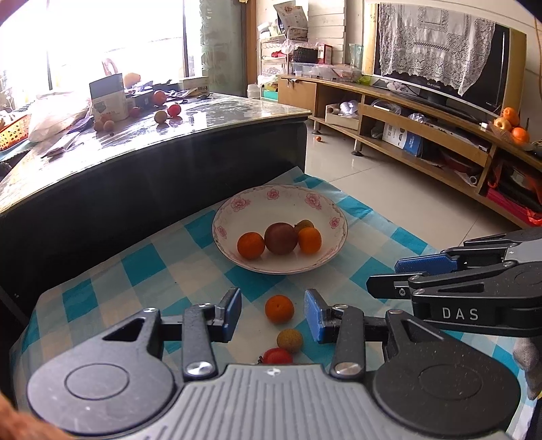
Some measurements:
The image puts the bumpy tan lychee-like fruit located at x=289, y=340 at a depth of 23 cm.
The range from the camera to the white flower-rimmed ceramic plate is 38 cm.
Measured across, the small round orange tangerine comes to 3 cm.
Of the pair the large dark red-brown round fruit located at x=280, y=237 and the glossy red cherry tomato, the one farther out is the large dark red-brown round fruit.
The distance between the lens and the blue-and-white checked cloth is 31 cm.
